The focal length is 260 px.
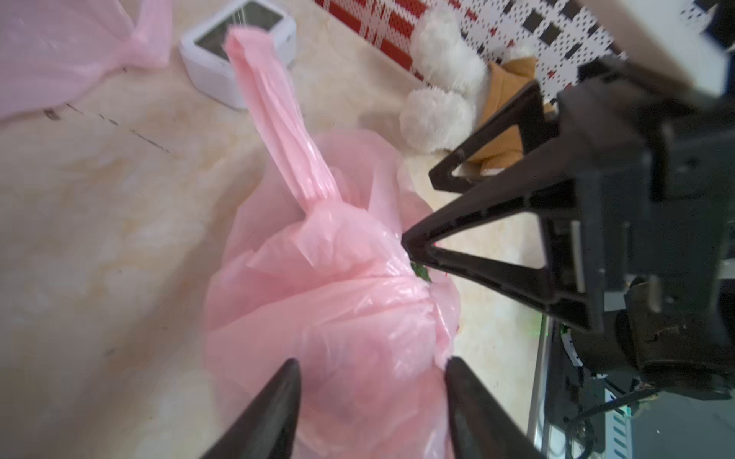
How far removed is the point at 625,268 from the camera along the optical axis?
85 millimetres

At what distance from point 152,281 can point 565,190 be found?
0.291 metres

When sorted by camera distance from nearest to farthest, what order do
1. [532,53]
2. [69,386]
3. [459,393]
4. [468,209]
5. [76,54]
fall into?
[459,393] < [468,209] < [69,386] < [76,54] < [532,53]

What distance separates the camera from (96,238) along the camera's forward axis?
0.220 meters

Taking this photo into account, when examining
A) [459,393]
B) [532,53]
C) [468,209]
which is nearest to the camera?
[459,393]

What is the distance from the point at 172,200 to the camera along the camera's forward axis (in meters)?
0.252

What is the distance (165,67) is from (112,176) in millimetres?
151

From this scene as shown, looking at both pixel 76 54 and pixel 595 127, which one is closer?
pixel 595 127

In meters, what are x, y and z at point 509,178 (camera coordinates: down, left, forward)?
(-0.017, -0.053, 0.097)

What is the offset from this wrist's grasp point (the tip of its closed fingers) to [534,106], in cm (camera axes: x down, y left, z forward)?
(-11.6, -9.6, 5.4)

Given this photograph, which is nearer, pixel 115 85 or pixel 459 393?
pixel 459 393

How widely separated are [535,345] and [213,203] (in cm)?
39.7

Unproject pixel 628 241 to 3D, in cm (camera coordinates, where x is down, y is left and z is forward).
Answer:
(0.4, -8.2, 8.1)

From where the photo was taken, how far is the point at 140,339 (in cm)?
20.3

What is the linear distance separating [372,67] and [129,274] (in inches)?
16.58

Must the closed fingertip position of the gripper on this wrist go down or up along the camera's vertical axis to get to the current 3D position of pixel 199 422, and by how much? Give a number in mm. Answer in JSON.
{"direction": "down", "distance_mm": 89}

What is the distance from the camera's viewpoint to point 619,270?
0.085 metres

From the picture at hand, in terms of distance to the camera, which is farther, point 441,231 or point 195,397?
point 195,397

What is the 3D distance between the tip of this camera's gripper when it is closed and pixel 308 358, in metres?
0.024

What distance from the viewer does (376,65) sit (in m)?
0.442

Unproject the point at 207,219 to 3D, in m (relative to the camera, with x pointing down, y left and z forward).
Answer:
(-0.007, 0.160, 0.255)

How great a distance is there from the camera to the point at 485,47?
0.411 meters

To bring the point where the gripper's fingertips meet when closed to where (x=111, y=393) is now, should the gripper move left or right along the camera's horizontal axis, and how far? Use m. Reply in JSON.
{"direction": "left", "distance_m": 0.187}

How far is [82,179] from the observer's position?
0.235 meters

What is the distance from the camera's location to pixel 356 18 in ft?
1.475

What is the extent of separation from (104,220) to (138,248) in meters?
0.039

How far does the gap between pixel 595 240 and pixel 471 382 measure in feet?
0.191
